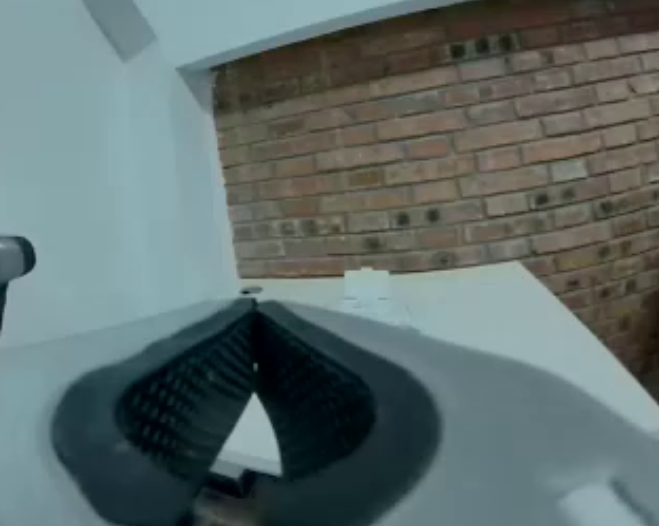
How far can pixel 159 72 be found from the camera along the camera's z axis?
0.651 metres

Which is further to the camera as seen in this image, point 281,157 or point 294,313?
point 281,157

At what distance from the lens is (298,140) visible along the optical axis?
0.864m

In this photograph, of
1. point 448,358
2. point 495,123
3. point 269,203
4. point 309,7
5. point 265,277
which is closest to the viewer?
point 448,358

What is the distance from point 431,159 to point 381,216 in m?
0.205

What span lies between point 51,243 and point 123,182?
25.5 cm

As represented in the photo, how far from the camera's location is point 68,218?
0.577m

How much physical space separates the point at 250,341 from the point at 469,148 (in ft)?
2.821

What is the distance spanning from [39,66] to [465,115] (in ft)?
3.549

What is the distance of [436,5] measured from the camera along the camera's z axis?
2.030ft

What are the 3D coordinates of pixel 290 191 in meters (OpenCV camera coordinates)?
(-0.110, -0.204, 0.915)

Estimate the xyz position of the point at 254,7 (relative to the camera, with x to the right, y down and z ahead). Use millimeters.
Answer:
(-165, -634, 611)

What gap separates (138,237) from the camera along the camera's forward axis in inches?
30.39

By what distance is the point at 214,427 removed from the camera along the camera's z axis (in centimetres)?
9.8

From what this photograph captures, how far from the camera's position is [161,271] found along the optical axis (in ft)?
2.609

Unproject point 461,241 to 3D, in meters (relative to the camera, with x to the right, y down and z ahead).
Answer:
(0.357, -0.044, 0.889)

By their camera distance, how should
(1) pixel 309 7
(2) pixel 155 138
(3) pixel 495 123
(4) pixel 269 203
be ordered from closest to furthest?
(1) pixel 309 7 → (2) pixel 155 138 → (3) pixel 495 123 → (4) pixel 269 203

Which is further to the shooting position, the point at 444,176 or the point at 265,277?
the point at 265,277

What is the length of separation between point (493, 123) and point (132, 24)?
102.0 cm

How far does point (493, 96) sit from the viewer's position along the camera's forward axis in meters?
0.753

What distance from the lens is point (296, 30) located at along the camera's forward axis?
63.4 centimetres

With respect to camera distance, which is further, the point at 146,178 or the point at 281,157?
the point at 281,157

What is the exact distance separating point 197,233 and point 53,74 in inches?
22.21
